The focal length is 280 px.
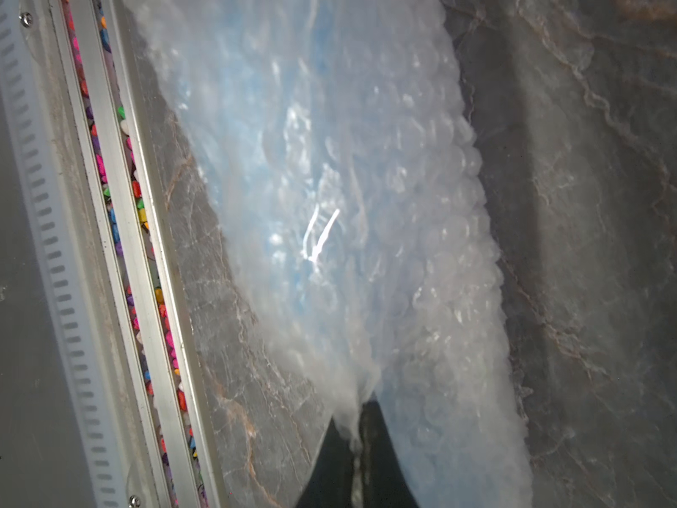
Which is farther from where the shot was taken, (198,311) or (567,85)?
(198,311)

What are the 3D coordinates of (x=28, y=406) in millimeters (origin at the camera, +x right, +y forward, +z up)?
(-278, 274, -128)

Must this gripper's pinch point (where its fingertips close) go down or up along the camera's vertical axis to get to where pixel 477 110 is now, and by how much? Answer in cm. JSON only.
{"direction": "up", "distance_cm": 11.2}

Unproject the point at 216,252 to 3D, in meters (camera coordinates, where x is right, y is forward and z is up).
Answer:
(-0.078, 0.189, 0.001)

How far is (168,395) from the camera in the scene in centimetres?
22.1

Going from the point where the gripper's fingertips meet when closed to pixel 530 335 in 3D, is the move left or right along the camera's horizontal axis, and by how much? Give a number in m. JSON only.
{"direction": "right", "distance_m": 0.087}

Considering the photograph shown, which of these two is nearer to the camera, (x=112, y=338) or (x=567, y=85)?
(x=567, y=85)

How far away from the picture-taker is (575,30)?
0.115m

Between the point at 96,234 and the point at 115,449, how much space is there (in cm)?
16.3

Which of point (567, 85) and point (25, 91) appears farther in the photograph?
point (25, 91)

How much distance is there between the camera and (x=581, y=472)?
13.3 cm

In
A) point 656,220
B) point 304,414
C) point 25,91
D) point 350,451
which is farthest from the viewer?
point 25,91

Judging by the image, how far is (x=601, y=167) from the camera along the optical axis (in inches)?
4.63

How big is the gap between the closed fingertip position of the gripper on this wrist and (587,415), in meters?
0.119

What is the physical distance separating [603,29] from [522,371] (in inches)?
5.73

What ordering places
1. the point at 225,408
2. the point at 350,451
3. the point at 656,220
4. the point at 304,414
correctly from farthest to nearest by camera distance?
the point at 225,408, the point at 304,414, the point at 656,220, the point at 350,451

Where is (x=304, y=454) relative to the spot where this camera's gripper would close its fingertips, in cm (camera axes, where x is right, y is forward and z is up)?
(-2.7, 8.6, -6.8)

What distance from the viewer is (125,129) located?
0.680 ft

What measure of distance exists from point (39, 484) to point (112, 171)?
0.284 metres

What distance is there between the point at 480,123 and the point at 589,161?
49mm

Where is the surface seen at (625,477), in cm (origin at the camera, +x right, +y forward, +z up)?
(13.3, 12.7, -9.6)

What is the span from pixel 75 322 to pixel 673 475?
1.256ft

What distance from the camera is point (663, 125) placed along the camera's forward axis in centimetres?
10.9

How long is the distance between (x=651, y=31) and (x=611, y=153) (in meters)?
0.046

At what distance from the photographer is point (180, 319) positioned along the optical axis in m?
0.205

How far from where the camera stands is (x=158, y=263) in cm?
20.8

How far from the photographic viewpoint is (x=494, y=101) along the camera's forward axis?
128 millimetres
